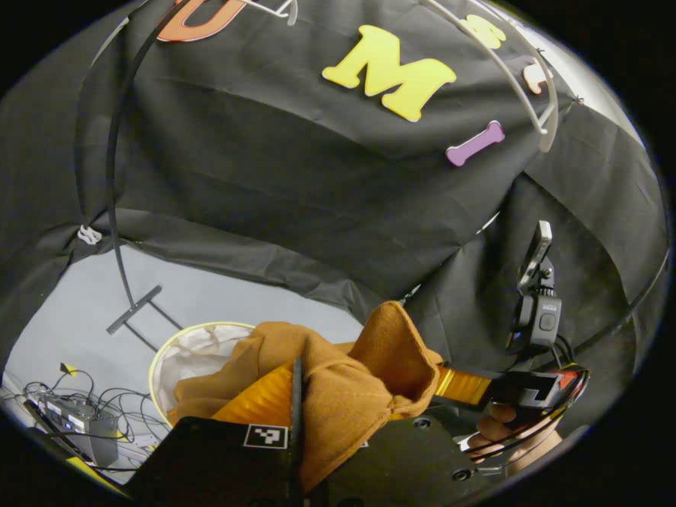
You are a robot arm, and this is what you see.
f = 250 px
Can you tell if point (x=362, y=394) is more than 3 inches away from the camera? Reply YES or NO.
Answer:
YES
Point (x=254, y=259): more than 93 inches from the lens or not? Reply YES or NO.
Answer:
NO
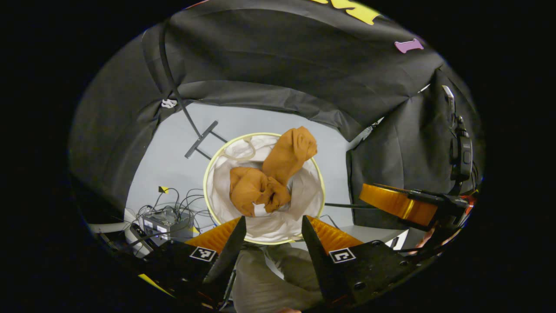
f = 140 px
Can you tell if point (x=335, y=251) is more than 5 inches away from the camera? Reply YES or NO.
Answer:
NO
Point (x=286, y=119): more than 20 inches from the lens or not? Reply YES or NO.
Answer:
YES
